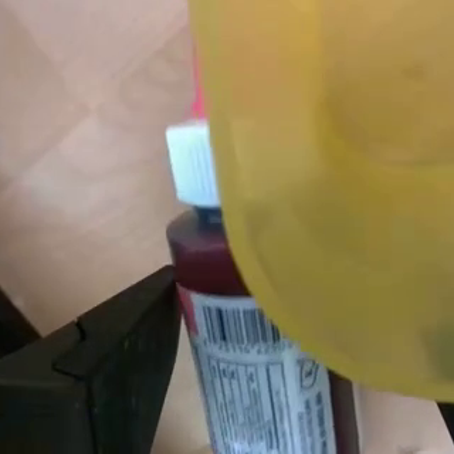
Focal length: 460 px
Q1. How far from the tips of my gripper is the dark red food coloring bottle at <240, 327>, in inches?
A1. 1.1 in from the fingertips.

